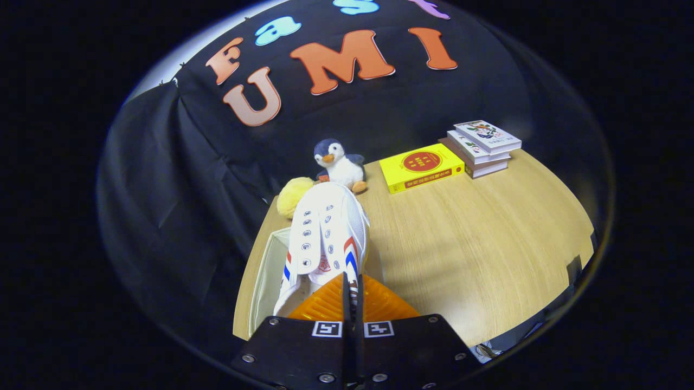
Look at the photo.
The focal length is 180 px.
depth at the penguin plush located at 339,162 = 57.1 centimeters.
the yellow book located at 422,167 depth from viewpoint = 54.4 centimeters.
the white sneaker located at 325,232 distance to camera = 16.3 centimeters.
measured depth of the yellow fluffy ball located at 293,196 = 56.5 centimeters.
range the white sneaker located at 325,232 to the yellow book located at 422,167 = 48.7 centimeters.
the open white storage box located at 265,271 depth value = 27.5 centimeters.
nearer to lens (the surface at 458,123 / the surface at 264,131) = The surface at 458,123.
